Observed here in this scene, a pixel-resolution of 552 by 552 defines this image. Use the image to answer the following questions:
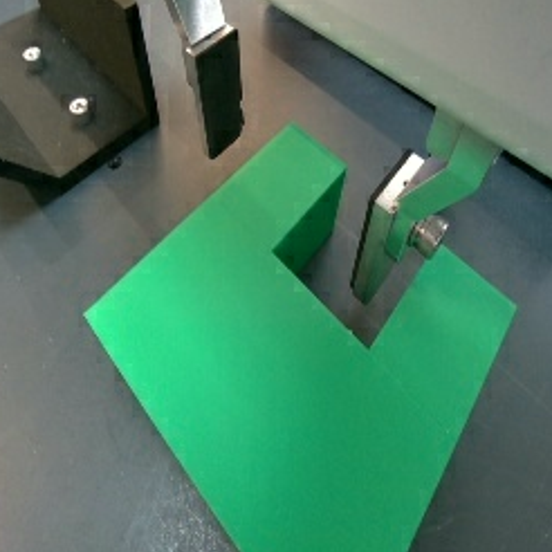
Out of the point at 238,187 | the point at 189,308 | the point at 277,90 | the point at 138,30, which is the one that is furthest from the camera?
the point at 277,90

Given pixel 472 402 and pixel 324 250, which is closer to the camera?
pixel 472 402

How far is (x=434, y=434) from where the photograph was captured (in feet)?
0.319

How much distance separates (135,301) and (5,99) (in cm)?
14.7

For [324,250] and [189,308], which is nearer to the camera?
[189,308]

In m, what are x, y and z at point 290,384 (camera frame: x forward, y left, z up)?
(0.101, -0.004, -0.024)

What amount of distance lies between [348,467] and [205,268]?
63mm

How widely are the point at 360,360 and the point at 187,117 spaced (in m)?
0.144

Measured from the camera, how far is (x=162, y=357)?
103 mm

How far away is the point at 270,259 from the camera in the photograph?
120mm

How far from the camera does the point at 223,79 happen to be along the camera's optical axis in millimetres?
146

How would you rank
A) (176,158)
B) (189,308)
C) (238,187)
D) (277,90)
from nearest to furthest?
(189,308), (238,187), (176,158), (277,90)

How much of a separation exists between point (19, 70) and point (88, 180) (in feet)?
0.256

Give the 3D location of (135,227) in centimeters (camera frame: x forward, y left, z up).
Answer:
(16.0, 6.5, 1.7)

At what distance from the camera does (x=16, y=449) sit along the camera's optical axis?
0.383 feet

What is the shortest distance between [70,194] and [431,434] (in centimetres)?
17.1

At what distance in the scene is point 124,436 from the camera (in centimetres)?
12.1

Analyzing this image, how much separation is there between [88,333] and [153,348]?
0.050m

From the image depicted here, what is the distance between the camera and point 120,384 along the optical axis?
0.129 m

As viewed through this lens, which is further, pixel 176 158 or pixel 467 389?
pixel 176 158

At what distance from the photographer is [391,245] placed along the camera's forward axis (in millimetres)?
108

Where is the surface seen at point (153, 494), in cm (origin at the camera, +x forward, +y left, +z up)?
(11.4, 4.0, -5.4)

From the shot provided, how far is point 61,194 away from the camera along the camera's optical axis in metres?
0.166
